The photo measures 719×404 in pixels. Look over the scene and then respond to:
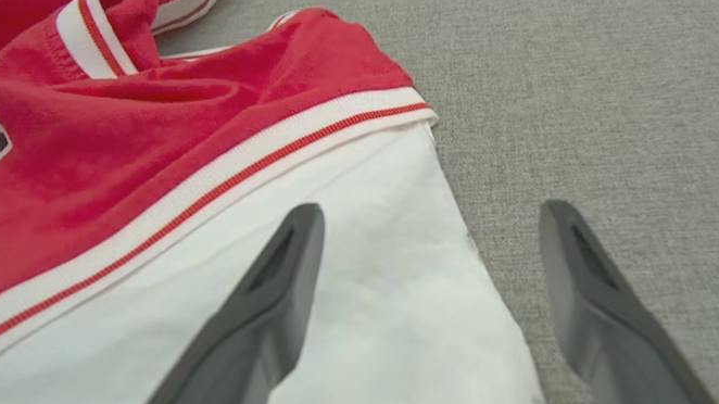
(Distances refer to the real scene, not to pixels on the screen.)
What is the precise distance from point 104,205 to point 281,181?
54 millimetres

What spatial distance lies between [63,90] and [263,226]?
98mm

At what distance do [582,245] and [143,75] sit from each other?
0.548 ft

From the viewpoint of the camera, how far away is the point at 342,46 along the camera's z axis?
19.2cm

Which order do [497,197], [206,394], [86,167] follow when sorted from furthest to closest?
1. [86,167]
2. [497,197]
3. [206,394]

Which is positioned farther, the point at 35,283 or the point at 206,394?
the point at 35,283

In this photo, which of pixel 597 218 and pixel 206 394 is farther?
pixel 597 218

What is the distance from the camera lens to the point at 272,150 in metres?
0.164

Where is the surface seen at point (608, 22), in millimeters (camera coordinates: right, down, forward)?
(101, -74, 204)

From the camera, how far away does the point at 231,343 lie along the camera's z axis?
0.254 ft

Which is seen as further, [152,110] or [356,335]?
[152,110]

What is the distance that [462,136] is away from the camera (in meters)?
0.171

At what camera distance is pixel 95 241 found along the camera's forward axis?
0.520ft

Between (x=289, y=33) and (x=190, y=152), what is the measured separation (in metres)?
0.059

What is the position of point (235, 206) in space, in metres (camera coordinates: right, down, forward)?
(-0.035, 0.001, 0.156)

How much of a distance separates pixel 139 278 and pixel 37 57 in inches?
4.37

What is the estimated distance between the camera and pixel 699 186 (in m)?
0.141

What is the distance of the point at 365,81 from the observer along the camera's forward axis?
17.7 centimetres

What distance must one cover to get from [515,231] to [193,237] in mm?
88

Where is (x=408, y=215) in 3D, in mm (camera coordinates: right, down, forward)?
(13, 4, 145)

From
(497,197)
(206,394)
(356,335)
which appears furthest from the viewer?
(497,197)

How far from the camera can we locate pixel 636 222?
0.451 ft

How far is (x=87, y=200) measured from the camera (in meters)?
0.170
